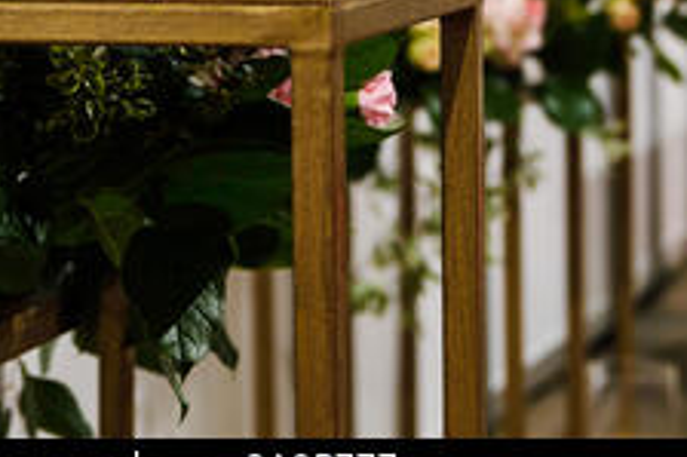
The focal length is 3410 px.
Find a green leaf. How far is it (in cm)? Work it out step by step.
Position in the image: (176, 265)
Edges: (139, 320), (213, 210)
Size in pixels = √((213 - 139)² + (320 - 210)²) = 133 px
Actual size ≈ 6.6 cm
Distance = focal length · actual size / size in pixels = 3410 · 6.6 / 133 = 169.2 cm
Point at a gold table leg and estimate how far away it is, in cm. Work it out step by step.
Position in the image: (464, 225)
Edges: (461, 10), (464, 437)
Size in pixels = √((464 - 461)² + (437 - 10)²) = 427 px
Actual size ≈ 21.3 cm
Distance = focal length · actual size / size in pixels = 3410 · 21.3 / 427 = 170.1 cm
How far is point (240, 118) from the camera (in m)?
1.77
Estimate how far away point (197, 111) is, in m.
1.76
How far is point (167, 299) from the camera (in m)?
1.70
